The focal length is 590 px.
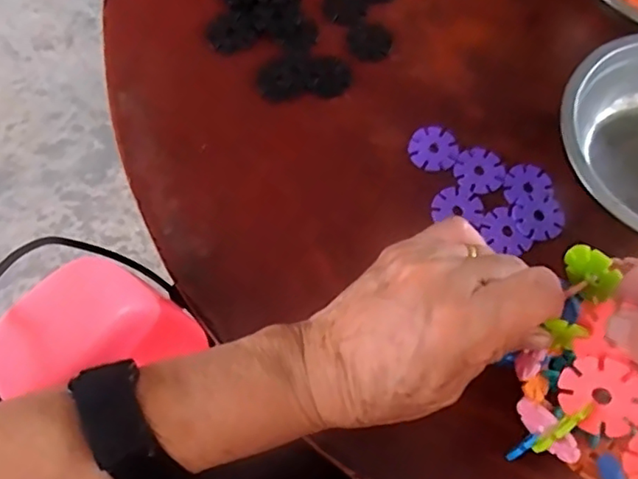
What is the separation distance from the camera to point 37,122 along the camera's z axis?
957 mm

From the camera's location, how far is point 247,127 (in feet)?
1.24

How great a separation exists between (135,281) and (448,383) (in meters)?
0.18

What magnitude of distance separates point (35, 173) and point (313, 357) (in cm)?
83.7

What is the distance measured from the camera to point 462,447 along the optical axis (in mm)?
319

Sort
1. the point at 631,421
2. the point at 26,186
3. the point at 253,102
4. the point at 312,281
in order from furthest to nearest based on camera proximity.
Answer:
the point at 26,186 > the point at 253,102 > the point at 312,281 > the point at 631,421

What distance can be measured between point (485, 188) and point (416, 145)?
51 mm

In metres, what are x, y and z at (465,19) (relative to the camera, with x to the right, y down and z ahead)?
(0.104, -0.156, 0.417)

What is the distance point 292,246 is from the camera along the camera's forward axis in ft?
1.13

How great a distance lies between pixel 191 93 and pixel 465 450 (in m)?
0.27

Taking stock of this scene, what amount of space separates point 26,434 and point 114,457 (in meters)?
0.04

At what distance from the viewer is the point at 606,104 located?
37.3 centimetres

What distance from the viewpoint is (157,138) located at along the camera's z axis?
37.2cm

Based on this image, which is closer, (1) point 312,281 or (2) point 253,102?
(1) point 312,281

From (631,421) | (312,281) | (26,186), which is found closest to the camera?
(631,421)

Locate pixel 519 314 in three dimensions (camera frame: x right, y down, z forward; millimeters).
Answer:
(77, 29, 225)

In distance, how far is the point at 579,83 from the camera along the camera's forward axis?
1.167 ft

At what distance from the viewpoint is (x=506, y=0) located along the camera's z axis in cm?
42.2

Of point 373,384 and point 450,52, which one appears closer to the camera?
point 373,384

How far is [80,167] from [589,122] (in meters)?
0.79

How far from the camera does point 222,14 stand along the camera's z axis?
0.40 meters

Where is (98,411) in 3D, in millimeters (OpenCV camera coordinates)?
(-89, 69, 237)

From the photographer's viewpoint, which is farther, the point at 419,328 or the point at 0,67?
the point at 0,67
